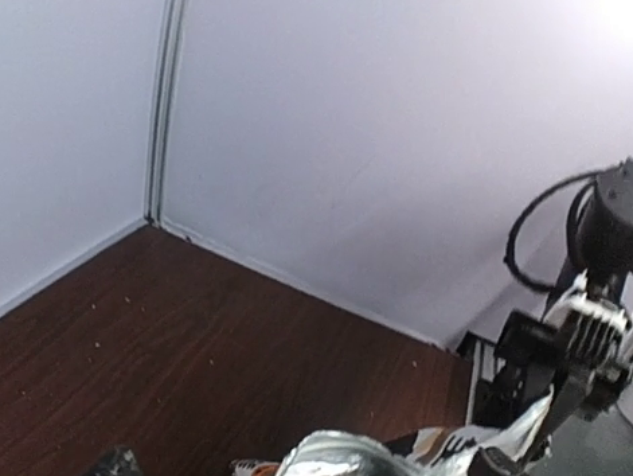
Camera-to-spot at (74,82) range?
Answer: 617 mm
Which one is farther, camera-wise: the spot at (327,128) or the spot at (269,421)?
Answer: the spot at (327,128)
Let me know the depth of the spot at (102,269).
Answer: 746 mm
For this image, determine the depth of the spot at (261,225).
Answer: 889 mm
What is the true 3D distance from the spot at (102,269) to the spot at (269,421)?
Answer: 412 mm
